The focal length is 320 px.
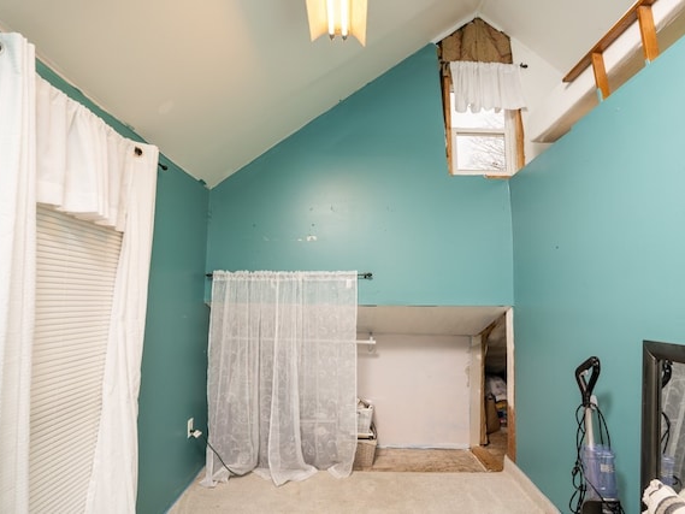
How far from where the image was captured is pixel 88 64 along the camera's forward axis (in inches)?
49.8

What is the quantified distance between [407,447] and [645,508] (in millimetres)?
1808

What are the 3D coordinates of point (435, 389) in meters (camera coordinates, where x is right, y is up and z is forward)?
(0.81, -1.14, 2.73)

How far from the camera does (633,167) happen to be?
3.98ft

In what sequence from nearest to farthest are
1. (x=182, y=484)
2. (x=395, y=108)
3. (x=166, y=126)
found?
(x=166, y=126) → (x=182, y=484) → (x=395, y=108)

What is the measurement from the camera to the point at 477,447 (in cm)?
259

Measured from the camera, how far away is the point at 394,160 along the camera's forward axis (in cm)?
242

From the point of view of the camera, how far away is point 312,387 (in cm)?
228

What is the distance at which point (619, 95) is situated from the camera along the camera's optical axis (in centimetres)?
128

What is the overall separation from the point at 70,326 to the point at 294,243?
4.56 feet

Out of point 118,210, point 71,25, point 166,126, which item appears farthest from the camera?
point 166,126

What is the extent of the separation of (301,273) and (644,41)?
2.09m

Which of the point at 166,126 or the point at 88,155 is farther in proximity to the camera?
the point at 166,126

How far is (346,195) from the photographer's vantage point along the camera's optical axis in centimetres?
243

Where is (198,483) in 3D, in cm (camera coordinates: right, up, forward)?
(-94, -148, 215)

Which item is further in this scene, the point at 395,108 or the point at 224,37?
the point at 395,108

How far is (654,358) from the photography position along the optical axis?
1.06 meters

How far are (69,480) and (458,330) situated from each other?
2.45 metres

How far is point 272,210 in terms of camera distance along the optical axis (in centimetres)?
248

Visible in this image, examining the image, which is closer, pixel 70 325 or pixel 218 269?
pixel 70 325

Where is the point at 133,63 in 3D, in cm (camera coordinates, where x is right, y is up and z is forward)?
(-85, 79, 136)

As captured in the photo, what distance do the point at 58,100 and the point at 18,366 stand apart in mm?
875

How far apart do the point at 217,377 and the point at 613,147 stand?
2601 mm
